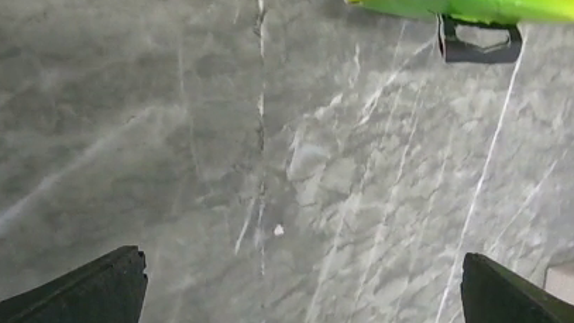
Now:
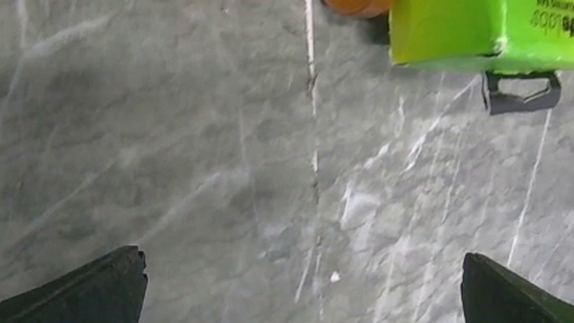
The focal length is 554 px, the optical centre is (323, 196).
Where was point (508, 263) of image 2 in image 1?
[464, 231]
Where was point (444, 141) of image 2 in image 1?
[402, 98]
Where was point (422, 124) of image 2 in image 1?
[379, 77]
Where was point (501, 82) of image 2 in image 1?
[458, 28]
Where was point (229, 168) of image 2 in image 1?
[165, 103]
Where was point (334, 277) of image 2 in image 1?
[278, 230]
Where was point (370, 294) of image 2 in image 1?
[316, 251]
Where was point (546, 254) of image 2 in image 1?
[503, 225]
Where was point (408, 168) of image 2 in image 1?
[362, 122]
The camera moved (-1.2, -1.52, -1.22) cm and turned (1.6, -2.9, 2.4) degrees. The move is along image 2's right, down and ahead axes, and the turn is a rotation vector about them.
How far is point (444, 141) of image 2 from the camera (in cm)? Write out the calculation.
Match in image 1: (402, 98)
Lens distortion: small
With the camera's turn undone = (402, 98) rotated by (-1.6, 2.9, -2.4) degrees = (427, 109)
Parallax in y = 109 − 141 = -32 px
Pixels from centre = 109 − 196 = -87 px
Depth = (focal length × move down − pixels from centre × move ahead) ÷ parallax = (554 × (-1.52) − (-87) × (-1.22)) ÷ (-32) = (-842.08 − 106.14) ÷ (-32) = -948.22 ÷ (-32) = 29.6 cm
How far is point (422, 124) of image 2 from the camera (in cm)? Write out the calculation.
Match in image 1: (379, 77)
Lens distortion: small
With the camera's turn undone = (379, 77) rotated by (-1.6, 2.9, -2.4) degrees = (402, 90)
Parallax in y = 90 − 124 = -34 px
Pixels from centre = 90 − 196 = -106 px
Depth = (focal length × move down − pixels from centre × move ahead) ÷ parallax = (554 × (-1.52) − (-106) × (-1.22)) ÷ (-34) = (-842.08 − 129.32) ÷ (-34) = -971.4 ÷ (-34) = 28.6 cm
